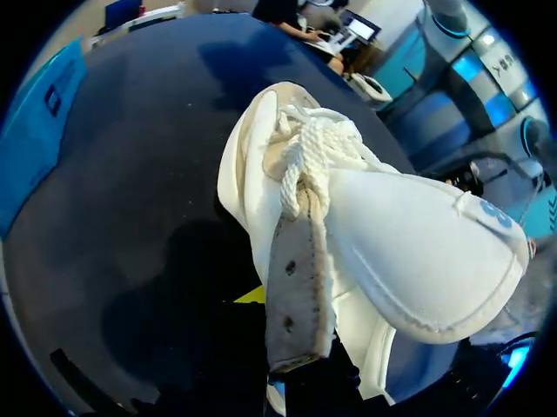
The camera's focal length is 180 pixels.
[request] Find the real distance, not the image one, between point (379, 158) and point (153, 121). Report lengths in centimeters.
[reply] It's about 37.9cm.
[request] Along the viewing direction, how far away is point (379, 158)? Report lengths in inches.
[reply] It's 11.7in away.
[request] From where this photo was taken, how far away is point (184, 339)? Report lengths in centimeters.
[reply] That's 13.2cm.
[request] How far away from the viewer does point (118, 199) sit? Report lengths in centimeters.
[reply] About 14.8cm.
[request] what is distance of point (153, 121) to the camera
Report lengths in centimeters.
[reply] About 18.6cm from the camera.
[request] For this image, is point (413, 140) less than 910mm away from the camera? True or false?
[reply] true
